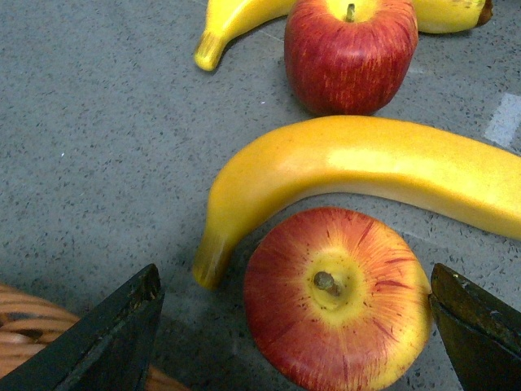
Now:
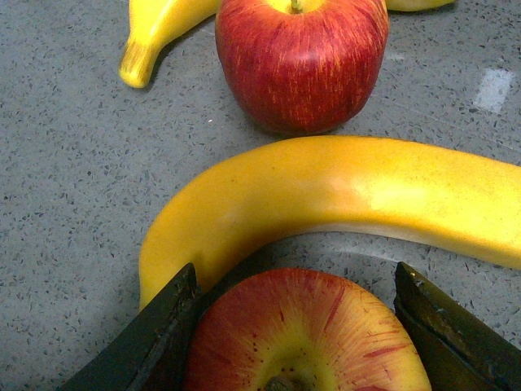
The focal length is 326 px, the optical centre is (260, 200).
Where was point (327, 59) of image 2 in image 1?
[372, 57]
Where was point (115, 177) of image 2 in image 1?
[182, 139]
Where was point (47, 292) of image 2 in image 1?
[123, 220]
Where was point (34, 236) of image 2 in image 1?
[114, 177]
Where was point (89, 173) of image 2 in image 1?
[161, 133]
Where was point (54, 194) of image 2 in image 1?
[131, 147]
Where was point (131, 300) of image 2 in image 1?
[191, 232]
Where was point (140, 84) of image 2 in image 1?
[210, 67]
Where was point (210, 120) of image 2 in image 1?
[263, 102]
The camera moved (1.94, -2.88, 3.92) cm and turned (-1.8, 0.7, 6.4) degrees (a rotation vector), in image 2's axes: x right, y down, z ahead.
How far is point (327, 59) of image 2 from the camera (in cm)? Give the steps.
In image 1: (372, 57)
Lens distortion: small
With the camera's turn undone = (372, 57) rotated by (1.8, -0.7, -6.4) degrees = (352, 34)
Disparity in x = 352 - 327 = 25 px
Pixels from centre = 352 - 260 = 92 px
Depth = (focal length × move right - pixels from centre × move ahead) / disparity = (326 × 1.94 - 92 × 3.92) / 25 = (632.44 - 360.64) / 25 = 271.8 / 25 = 10.9 cm
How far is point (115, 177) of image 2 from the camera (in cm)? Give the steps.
In image 1: (182, 139)
Lens distortion: small
With the camera's turn undone = (182, 139) rotated by (1.8, -0.7, -6.4) degrees = (170, 138)
Disparity in x = 170 - 115 = 55 px
Pixels from centre = 170 - 260 = -90 px
Depth = (focal length × move right - pixels from centre × move ahead) / disparity = (326 × 1.94 - (-90) × 3.92) / 55 = (632.44 - (-352.8)) / 55 = 985.24 / 55 = 17.9 cm
